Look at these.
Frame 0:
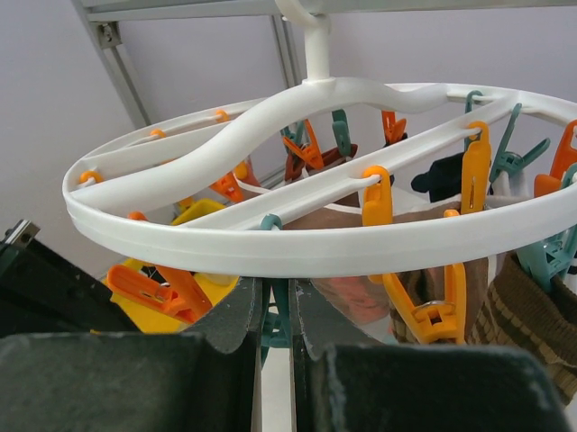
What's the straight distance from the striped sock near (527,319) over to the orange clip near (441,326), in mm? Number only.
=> 80
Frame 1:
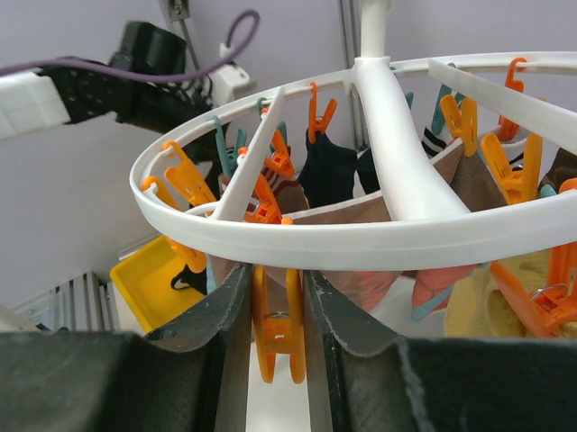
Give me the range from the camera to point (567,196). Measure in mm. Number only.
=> 105
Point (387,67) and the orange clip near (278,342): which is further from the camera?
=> point (387,67)
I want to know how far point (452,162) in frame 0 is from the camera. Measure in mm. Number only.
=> 332
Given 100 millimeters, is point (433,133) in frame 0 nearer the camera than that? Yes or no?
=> no
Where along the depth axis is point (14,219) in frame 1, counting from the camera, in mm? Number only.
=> 658
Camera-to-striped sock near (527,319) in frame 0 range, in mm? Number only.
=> 201
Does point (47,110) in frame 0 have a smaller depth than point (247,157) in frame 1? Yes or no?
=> no
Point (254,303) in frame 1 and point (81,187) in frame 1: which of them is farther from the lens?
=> point (81,187) in frame 1
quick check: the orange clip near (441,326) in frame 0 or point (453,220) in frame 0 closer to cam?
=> point (453,220) in frame 0
